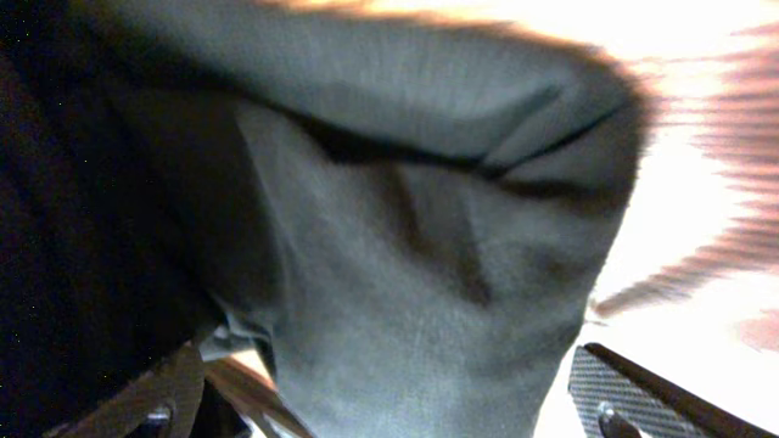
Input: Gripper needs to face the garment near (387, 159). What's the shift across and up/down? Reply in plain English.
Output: You'd go 0.000 metres right and 0.044 metres up.
